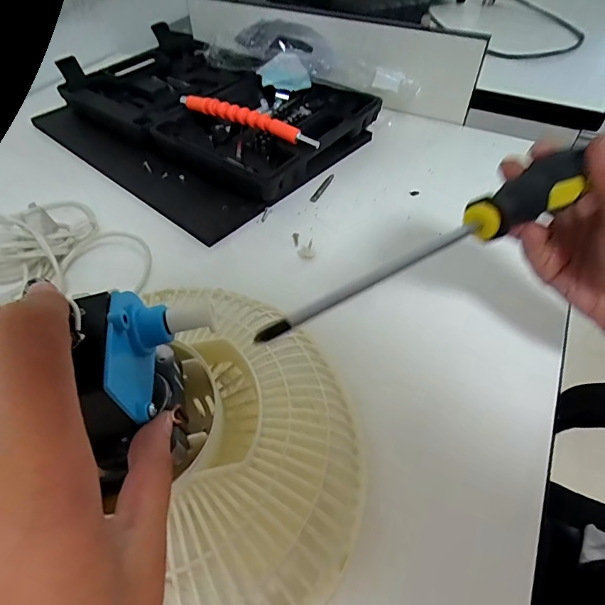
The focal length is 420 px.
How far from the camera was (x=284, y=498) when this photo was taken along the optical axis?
7.49 inches

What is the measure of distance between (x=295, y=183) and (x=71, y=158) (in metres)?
0.259

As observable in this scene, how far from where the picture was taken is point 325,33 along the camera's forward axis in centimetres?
49.4

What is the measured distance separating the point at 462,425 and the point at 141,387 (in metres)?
0.223

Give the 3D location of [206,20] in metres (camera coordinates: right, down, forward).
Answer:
(-0.131, -0.388, 0.574)

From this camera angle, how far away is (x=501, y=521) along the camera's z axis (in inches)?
10.12

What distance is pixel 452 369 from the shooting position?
12.27 inches

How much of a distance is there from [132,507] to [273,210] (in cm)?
31.0

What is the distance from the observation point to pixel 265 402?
213 millimetres

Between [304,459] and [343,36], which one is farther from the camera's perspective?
[343,36]

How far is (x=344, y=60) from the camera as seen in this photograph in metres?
0.494

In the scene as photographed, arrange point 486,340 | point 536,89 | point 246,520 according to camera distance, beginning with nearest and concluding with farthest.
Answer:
point 246,520 < point 486,340 < point 536,89

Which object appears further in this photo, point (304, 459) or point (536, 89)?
point (536, 89)

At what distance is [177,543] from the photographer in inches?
6.94

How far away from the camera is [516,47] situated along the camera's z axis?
84.0 centimetres

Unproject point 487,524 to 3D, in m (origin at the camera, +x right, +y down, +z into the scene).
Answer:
(0.114, 0.137, 0.257)

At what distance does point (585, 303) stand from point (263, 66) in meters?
0.444

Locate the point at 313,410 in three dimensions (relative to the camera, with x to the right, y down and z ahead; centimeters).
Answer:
(0.6, 5.6, 21.6)

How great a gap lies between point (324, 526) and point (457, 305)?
19.5 cm

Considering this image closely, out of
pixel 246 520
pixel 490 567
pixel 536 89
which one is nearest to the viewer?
pixel 246 520

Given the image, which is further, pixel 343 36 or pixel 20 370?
pixel 343 36

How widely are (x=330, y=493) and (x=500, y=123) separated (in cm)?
55.5

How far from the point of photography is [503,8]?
76.9cm
